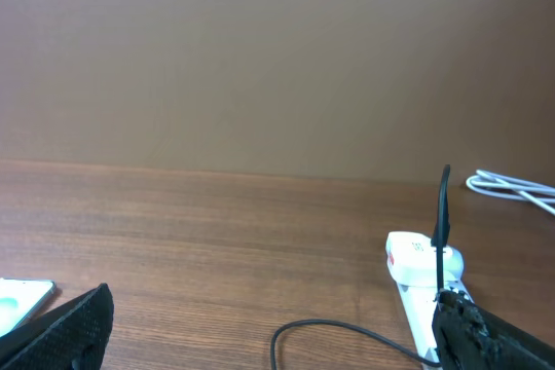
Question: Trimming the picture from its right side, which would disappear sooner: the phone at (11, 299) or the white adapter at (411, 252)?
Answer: The white adapter.

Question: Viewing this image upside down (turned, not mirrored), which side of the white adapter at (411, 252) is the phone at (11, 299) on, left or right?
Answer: Right.

